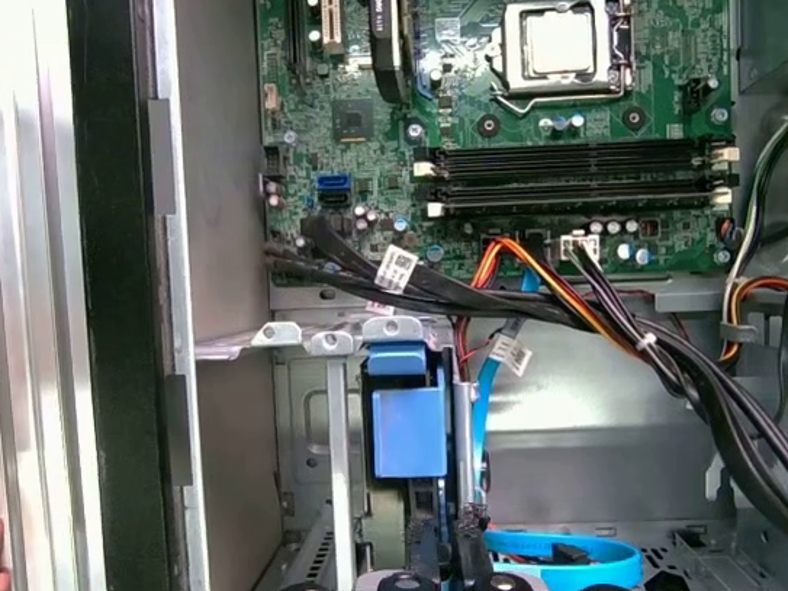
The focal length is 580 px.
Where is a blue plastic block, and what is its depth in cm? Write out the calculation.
Pixel: (391, 357)
Endpoints: (369, 359), (425, 359)
Apparent size = 425 − 369 = 56 px
True size ≈ 1.6 cm
Depth = focal length × true size / apparent size = 580 × 1.6 / 56 = 16.6 cm
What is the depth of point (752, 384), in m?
0.259
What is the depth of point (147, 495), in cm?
15.5
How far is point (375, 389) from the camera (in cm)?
17.0
